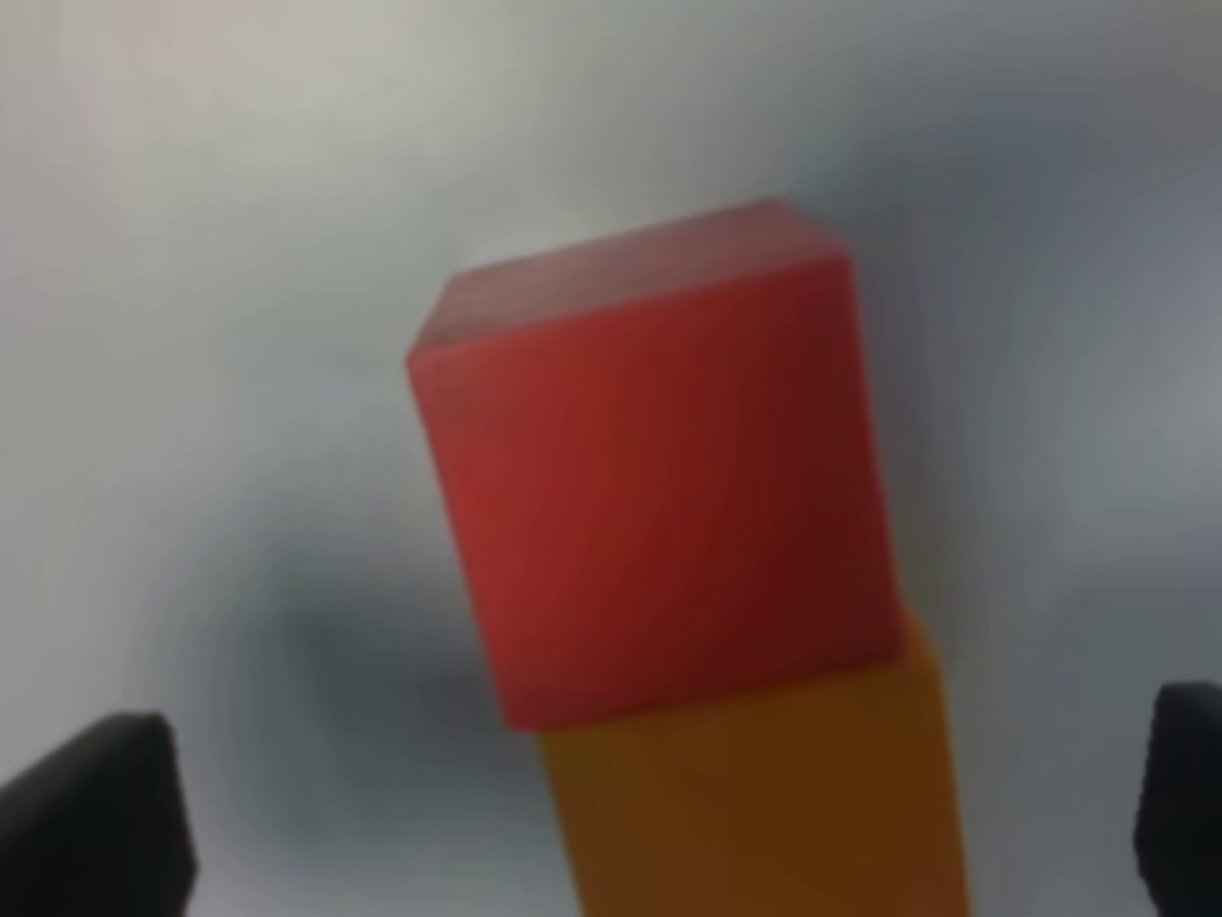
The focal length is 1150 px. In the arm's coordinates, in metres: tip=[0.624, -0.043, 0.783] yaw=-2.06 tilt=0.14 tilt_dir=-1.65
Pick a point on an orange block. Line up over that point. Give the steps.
Orange block: at (795, 801)
Going straight down, the gripper lands at: (651, 761)
Offset right in the image ≈ 0.014 m
Offset up in the image ≈ -0.004 m
Image right, in the arm's axes = (cos(yaw), sin(yaw)) = (cos(-2.06), sin(-2.06)) = (-0.470, -0.883)
Image up, in the arm's axes = (-sin(yaw), cos(yaw)) = (0.883, -0.470)
Move = offset right * image right + offset up * image up = 0.014 * (-0.470, -0.883) + (-0.004) * (0.883, -0.470) = (-0.010, -0.010) m
New position = tip + move = (0.624, -0.043) + (-0.010, -0.010) = (0.614, -0.053) m
Distance to move = sqrt((-0.010)^2 + (-0.010)^2) = 0.014 m
Lined up before the move (within 0.02 m)? 0.014 < 0.02, so yes
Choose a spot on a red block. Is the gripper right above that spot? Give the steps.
Red block: at (642, 400)
Going straight down, the gripper lands at: (651, 761)
Offset right in the image ≈ -0.001 m
Offset up in the image ≈ 0.040 m
Image right, in the arm's axes = (cos(yaw), sin(yaw)) = (cos(-2.06), sin(-2.06)) = (-0.470, -0.883)
Image up, in the arm's axes = (-sin(yaw), cos(yaw)) = (0.883, -0.470)
Move = offset right * image right + offset up * image up = -0.001 * (-0.470, -0.883) + 0.040 * (0.883, -0.470) = (0.036, -0.018) m
New position = tip + move = (0.624, -0.043) + (0.036, -0.018) = (0.660, -0.061) m
Distance to move = sqrt(0.036^2 + (-0.018)^2) = 0.040 m
Lined up (within 0.02 m)? 0.040 >= 0.02, so no
